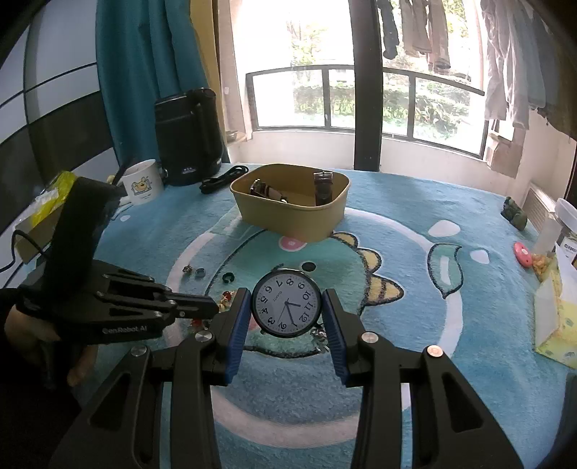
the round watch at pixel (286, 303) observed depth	11.6 cm.
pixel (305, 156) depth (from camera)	193.7 cm.
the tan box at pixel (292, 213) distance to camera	25.7 cm.
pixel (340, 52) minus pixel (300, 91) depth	-35.8 cm.
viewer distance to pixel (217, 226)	32.8 cm.
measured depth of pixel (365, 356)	6.9 cm.
